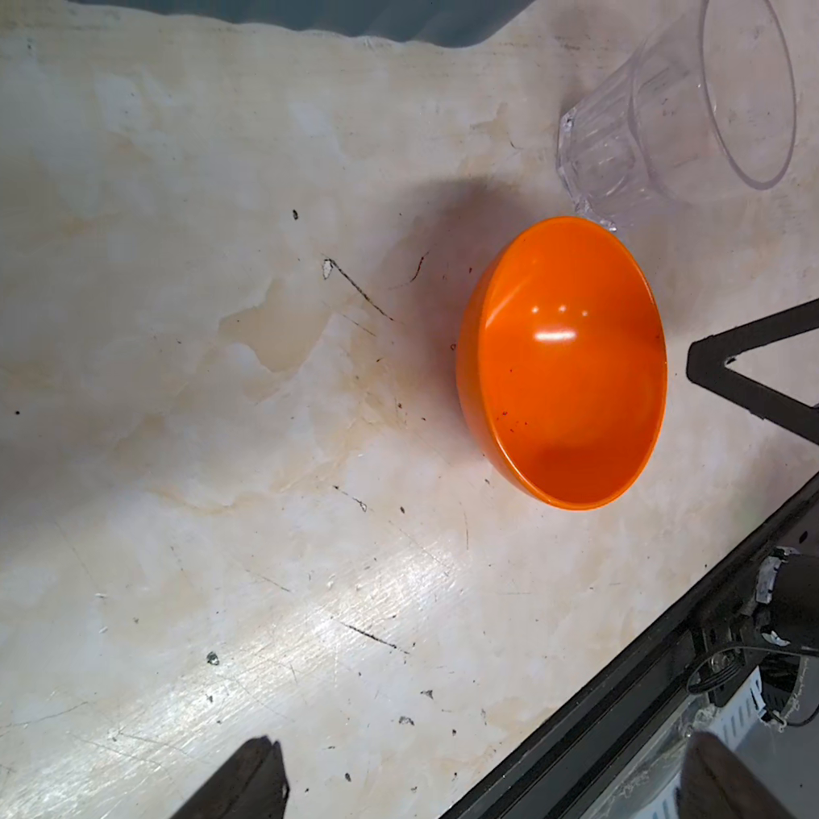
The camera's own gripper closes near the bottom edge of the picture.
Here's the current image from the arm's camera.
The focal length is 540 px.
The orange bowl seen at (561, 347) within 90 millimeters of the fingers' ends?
No
